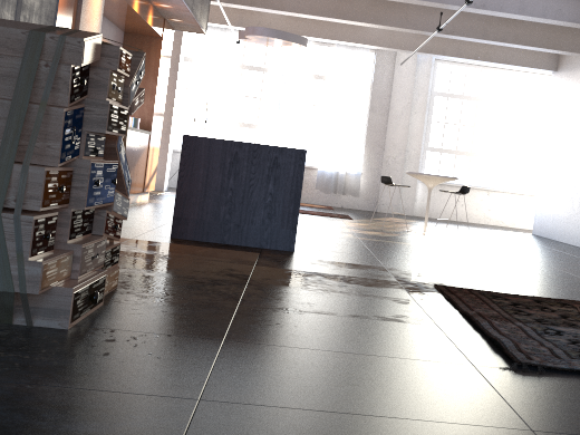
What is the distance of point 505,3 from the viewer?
47.2 ft

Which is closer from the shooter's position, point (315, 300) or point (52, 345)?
point (52, 345)

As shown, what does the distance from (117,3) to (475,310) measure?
7219mm

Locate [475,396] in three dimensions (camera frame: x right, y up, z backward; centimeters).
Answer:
(70, -68, -371)

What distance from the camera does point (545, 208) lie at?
19.8 metres

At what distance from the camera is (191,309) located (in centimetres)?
514

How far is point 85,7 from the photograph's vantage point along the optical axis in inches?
370

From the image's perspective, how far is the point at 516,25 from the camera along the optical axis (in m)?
17.2

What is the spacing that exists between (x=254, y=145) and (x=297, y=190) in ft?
1.87

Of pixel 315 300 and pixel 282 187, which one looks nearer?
pixel 315 300

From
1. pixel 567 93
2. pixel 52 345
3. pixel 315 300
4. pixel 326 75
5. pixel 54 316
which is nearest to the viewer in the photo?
pixel 52 345

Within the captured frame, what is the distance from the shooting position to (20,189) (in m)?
4.03

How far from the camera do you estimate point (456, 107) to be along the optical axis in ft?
76.1

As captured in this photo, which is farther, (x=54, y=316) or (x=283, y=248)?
(x=283, y=248)

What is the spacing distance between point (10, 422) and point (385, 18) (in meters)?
15.2

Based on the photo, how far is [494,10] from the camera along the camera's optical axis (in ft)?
47.2

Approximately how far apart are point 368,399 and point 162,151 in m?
17.0

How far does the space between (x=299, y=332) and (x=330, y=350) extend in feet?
1.36

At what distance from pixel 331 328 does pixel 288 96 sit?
18241 mm

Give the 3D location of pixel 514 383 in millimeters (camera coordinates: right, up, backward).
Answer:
(931, -690, -4048)

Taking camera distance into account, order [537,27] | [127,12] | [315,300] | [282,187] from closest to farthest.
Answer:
[315,300]
[282,187]
[127,12]
[537,27]

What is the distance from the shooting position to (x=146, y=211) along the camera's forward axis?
12937mm

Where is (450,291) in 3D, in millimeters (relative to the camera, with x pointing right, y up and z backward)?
(1172, -546, -7186)
